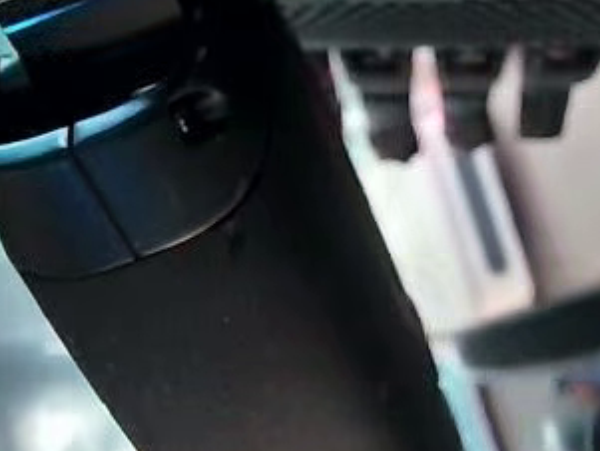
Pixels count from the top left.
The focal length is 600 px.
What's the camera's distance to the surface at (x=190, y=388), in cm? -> Depth: 6.5 cm.
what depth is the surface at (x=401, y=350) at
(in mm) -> Approximately 68 mm.
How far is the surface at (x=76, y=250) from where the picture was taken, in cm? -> About 5.9 cm from the camera.
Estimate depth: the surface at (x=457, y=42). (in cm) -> I'd estimate 8.7 cm.
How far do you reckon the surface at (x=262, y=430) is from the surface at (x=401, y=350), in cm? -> approx 1.8 cm
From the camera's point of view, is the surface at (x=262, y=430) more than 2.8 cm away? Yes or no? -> yes
